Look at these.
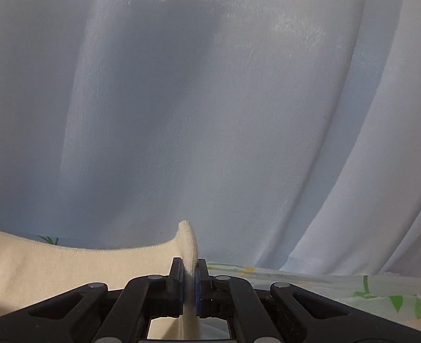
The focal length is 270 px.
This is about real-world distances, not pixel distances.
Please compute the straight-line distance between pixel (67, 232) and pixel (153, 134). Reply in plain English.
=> The direct distance between pixel (67, 232) and pixel (153, 134) works out to 14.2 centimeters.
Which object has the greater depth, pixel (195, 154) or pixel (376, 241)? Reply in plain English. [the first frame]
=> In terms of distance to the camera, between pixel (195, 154) and pixel (376, 241) the larger belongs to pixel (376, 241).
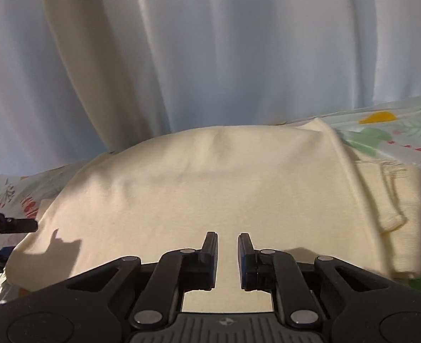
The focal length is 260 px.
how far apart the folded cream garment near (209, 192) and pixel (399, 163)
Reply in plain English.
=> The distance from the folded cream garment near (209, 192) to pixel (399, 163) is 19.9 centimeters.
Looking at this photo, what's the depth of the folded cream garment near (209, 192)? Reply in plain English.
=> The distance from the camera to the folded cream garment near (209, 192) is 26.1 centimeters.
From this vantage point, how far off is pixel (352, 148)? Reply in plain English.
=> The range from the camera to pixel (352, 148) is 27.2 centimeters.
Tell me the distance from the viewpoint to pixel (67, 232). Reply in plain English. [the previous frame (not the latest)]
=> The range from the camera to pixel (67, 232) is 24.8 centimeters.
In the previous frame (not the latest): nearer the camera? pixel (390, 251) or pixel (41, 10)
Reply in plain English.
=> Checking pixel (390, 251) against pixel (41, 10), the one with less depth is pixel (41, 10).
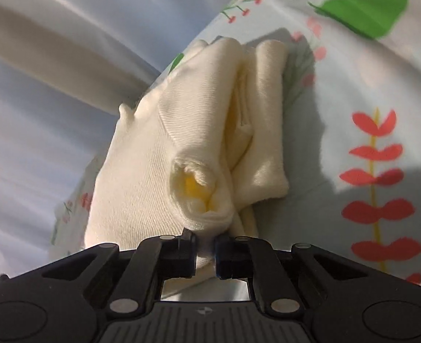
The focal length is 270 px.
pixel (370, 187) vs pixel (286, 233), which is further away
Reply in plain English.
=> Comparing how far pixel (370, 187) and pixel (286, 233) are from the camera, the farther is pixel (286, 233).
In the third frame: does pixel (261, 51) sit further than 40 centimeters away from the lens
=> No.
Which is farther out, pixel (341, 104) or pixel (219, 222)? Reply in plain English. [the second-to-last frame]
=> Checking pixel (341, 104) against pixel (219, 222), the farther from the camera turns out to be pixel (341, 104).
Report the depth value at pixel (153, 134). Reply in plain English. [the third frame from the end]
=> The distance between the camera and pixel (153, 134) comes out to 21.2 centimeters.
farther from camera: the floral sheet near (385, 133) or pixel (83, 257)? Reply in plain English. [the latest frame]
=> Seen from the camera, of the floral sheet near (385, 133) and pixel (83, 257) the further one is the floral sheet near (385, 133).
